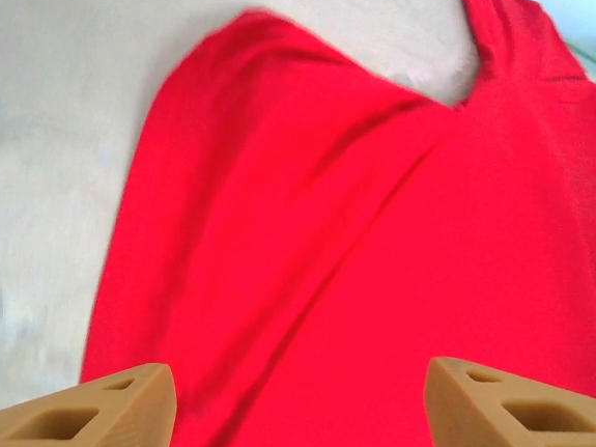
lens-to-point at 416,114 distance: 0.35 m
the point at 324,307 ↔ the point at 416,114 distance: 0.19 m
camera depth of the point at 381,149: 0.32 m
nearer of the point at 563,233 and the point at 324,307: the point at 324,307
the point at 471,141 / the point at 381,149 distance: 0.11 m
